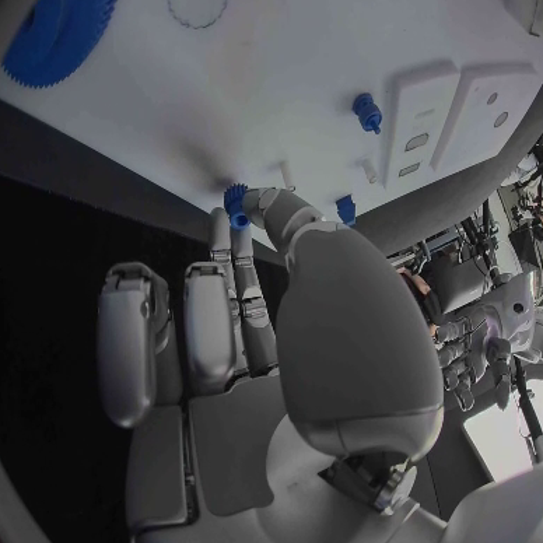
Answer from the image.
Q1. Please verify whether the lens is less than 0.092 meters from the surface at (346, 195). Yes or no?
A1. no

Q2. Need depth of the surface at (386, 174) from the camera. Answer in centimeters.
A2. Somewhere near 15.2 centimeters.

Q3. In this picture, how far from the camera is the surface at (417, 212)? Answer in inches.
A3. The depth is 11.3 inches.

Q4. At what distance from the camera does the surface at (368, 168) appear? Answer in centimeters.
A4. About 14.0 centimeters from the camera.

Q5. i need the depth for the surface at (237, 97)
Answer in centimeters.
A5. Maybe 8.0 centimeters.

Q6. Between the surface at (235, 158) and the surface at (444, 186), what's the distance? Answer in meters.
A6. Just about 0.327 meters.

